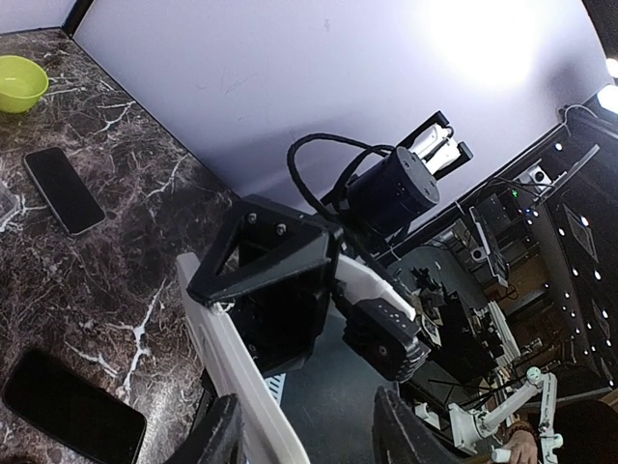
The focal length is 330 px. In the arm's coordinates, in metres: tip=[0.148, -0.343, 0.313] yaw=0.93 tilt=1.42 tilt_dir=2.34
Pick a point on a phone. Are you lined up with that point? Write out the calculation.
Phone: pixel (59, 401)
Where the gripper would land if lowered vertically: (265, 424)
Offset right in the picture ≈ -0.045 m
Offset up in the picture ≈ 0.049 m
Picture right, in the arm's axes = (cos(yaw), sin(yaw)) = (cos(0.93), sin(0.93)) = (0.598, 0.802)
Picture up, in the arm's axes = (-sin(yaw), cos(yaw)) = (-0.802, 0.598)
Move = offset right × picture right + offset up × picture up = -0.045 × (0.598, 0.802) + 0.049 × (-0.802, 0.598) = (-0.066, -0.007) m
Target = tip + move = (0.148, -0.343) + (-0.066, -0.007) = (0.082, -0.350) m
Distance to move = √((-0.066)² + (-0.007)²) = 0.066 m
Lined up (within 0.02 m)? 0.066 ≥ 0.02, so no
